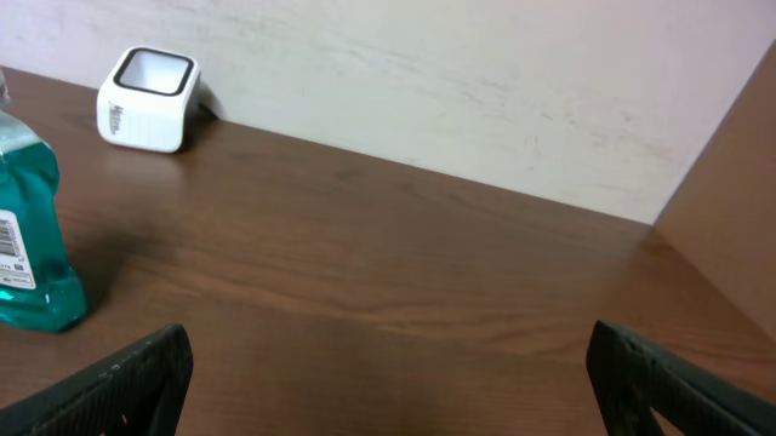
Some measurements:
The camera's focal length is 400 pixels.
- Estimate the left/right move needed to align the gripper with the bottle seen at 24,230. In metres, please.
- 0.19m left
- how much further forward from the gripper tips to the bottle seen at 24,230
In metres, please.
- About 0.11m
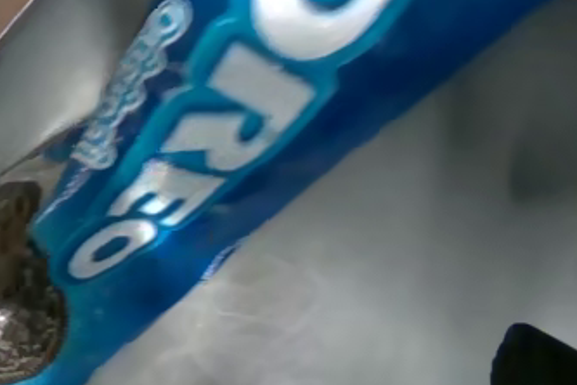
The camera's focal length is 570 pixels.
- Estimate the left/right move needed to align the gripper with the basket seen at 491,241. In metres, please.
- 0.06m right
- how much further forward from the gripper tips to the basket seen at 491,241
In metres, please.
- About 0.03m
